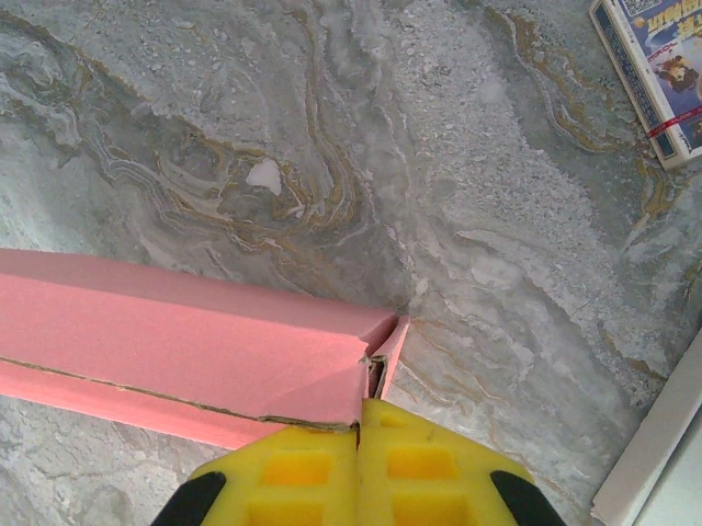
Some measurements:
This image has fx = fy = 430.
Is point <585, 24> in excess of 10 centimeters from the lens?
yes

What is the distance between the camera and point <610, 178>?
20.8 centimeters

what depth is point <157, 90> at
25.1 centimeters

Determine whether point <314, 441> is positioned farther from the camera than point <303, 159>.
no

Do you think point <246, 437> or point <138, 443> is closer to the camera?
point <246, 437>

